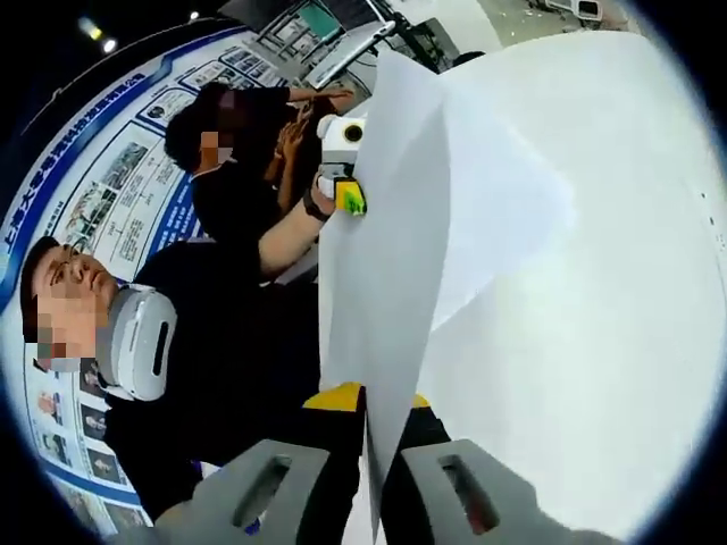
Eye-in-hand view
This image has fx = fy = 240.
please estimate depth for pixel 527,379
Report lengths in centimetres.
roughly 15.8 cm
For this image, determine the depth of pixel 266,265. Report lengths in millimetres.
roughly 489 mm
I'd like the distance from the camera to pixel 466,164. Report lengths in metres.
roughly 0.265 m
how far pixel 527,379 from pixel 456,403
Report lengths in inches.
roughly 2.8 in
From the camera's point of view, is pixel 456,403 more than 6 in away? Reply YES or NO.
YES
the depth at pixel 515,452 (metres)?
roughly 0.136 m
